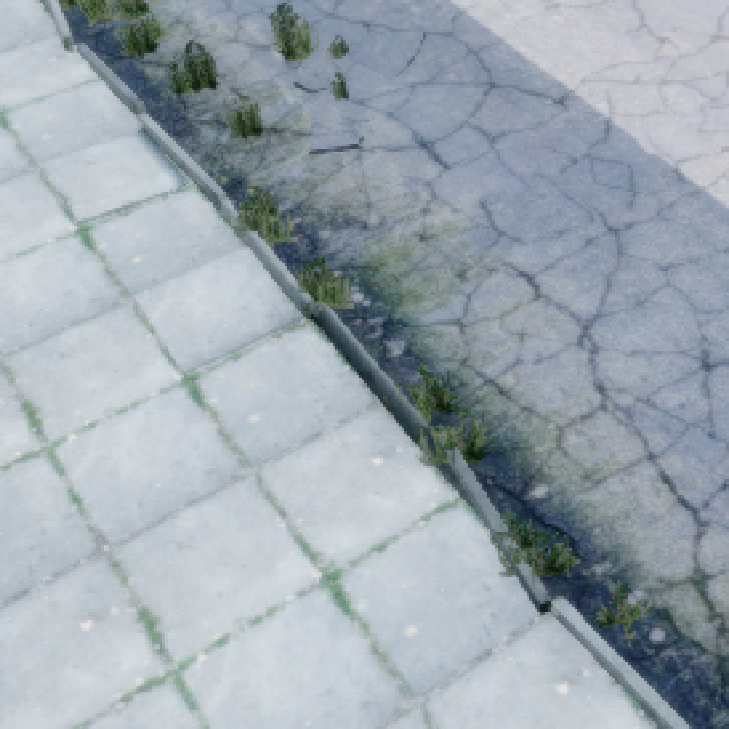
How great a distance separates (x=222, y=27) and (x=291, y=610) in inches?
265

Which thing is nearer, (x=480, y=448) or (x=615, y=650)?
(x=615, y=650)

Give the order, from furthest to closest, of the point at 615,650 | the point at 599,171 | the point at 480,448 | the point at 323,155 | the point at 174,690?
the point at 323,155 → the point at 599,171 → the point at 480,448 → the point at 174,690 → the point at 615,650

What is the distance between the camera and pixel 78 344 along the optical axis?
6.91m

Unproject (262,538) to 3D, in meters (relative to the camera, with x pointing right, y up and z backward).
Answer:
(-0.61, -1.12, -5.50)

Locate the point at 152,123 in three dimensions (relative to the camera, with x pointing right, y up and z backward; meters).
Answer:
(-1.73, 2.01, -8.48)

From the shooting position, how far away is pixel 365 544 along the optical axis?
534 centimetres

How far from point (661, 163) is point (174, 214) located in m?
4.16

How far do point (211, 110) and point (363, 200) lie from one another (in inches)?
78.4

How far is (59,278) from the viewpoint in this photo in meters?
7.44

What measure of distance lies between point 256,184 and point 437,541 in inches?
155

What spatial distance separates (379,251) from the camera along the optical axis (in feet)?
23.6

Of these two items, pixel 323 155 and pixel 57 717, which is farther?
pixel 323 155

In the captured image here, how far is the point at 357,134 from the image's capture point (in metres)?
8.22

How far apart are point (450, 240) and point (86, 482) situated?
10.8ft

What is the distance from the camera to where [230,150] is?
834 cm

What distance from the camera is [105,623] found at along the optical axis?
5.26 meters

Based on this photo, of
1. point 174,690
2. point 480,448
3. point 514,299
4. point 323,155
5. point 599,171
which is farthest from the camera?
point 323,155

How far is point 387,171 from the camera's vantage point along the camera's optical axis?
788 cm

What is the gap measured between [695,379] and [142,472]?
152 inches

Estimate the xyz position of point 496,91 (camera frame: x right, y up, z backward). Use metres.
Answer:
(1.32, 2.52, -8.52)

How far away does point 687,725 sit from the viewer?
409 cm

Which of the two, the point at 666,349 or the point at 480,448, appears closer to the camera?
the point at 480,448
